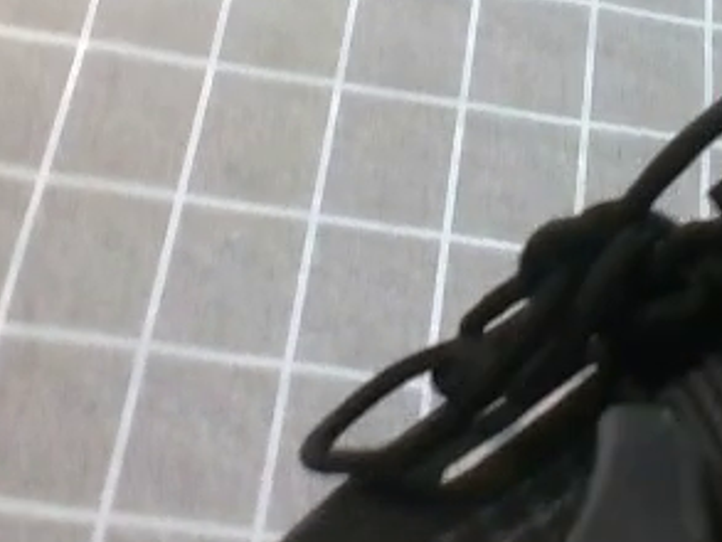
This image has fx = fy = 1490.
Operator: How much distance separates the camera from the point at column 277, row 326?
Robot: 42.2 centimeters
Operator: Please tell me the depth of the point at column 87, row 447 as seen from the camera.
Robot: 40.4 centimeters
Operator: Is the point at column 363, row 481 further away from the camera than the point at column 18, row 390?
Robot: no
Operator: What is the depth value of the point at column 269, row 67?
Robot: 46.4 centimeters
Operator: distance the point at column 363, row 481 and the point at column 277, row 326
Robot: 23.8 centimeters
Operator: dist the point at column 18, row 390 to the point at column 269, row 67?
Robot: 12.5 centimeters
